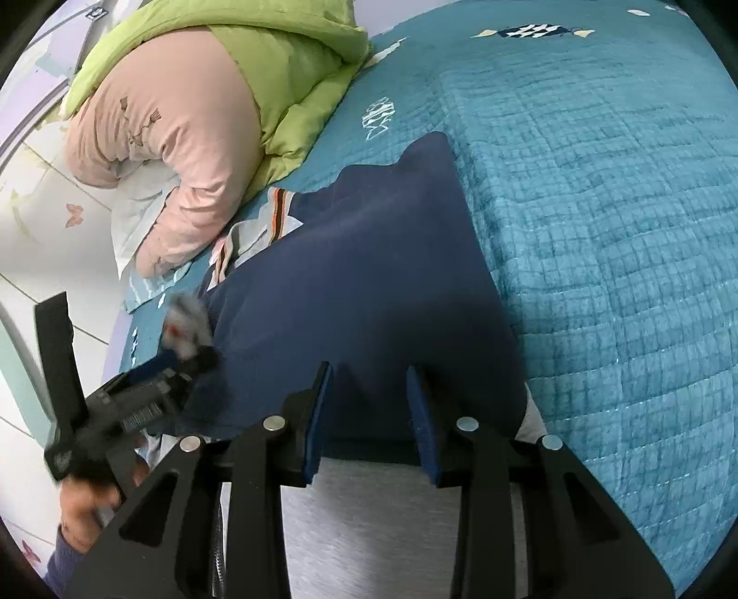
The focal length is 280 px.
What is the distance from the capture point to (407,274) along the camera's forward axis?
142 millimetres

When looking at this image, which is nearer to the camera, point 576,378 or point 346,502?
point 576,378

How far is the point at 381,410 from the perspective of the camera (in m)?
0.123

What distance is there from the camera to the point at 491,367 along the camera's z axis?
10.3cm

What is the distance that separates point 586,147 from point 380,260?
15.4 centimetres

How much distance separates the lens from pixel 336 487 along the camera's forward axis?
0.413 ft

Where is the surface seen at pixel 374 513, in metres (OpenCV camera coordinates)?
(0.003, 0.101, 0.110)

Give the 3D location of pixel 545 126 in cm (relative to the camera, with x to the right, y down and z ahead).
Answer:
(12.5, -12.4, 14.4)

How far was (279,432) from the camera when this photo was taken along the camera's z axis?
0.073 metres

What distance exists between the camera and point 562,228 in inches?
4.63

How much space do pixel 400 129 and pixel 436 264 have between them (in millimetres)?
186

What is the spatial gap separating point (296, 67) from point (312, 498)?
1.631ft

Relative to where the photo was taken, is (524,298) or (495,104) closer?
(524,298)

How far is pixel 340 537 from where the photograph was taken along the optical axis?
0.112m

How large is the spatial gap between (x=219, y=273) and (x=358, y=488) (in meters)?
0.300

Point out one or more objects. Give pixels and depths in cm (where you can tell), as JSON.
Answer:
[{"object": "navy sweater", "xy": [370, 276], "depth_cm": 15.3}, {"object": "teal quilted bedspread", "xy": [600, 230], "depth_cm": 10.4}, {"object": "grey cuff", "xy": [184, 322]}, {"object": "pale pillow", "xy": [211, 123], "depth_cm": 26.3}, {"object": "green duvet", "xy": [285, 59]}]

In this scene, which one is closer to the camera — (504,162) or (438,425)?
(438,425)

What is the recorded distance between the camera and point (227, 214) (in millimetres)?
356
